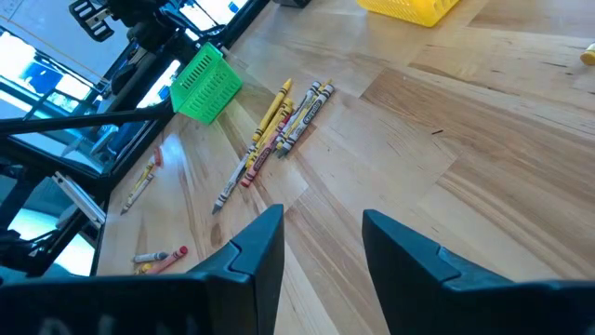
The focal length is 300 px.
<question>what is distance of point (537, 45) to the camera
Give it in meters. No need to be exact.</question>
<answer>I'd estimate 0.19 m.</answer>
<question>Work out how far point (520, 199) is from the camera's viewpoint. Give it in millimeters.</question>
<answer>153 mm from the camera.</answer>
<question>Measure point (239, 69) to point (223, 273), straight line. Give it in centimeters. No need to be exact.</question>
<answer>Roughly 53 cm in a straight line.</answer>
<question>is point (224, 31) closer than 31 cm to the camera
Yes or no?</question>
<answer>no</answer>
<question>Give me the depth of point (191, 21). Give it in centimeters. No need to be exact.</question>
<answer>Roughly 67 cm.</answer>
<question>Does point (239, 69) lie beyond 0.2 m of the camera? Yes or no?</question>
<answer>yes</answer>
